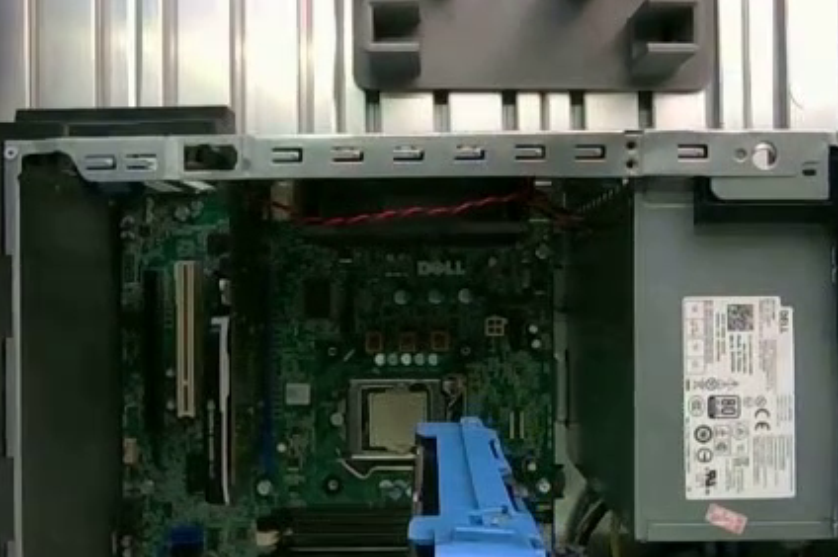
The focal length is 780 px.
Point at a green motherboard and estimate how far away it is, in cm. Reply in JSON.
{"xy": [291, 348], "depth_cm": 44.0}
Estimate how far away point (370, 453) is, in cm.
43.5
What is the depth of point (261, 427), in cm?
41.8
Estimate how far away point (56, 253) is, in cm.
33.3
